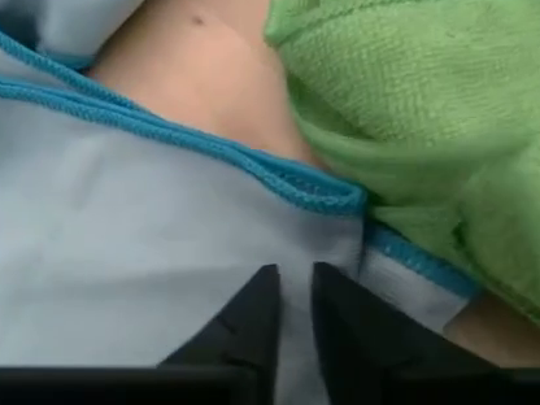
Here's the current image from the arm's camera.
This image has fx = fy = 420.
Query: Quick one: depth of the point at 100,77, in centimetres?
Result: It's 16.8 cm away.
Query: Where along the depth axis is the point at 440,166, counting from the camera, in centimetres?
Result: Approximately 10.2 cm.
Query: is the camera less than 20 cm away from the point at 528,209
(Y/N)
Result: Y
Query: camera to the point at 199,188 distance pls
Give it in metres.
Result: It's about 0.133 m away.
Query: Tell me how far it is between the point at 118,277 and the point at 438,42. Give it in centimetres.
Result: Close to 11.0 cm.
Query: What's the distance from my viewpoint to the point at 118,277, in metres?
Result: Its depth is about 0.126 m.
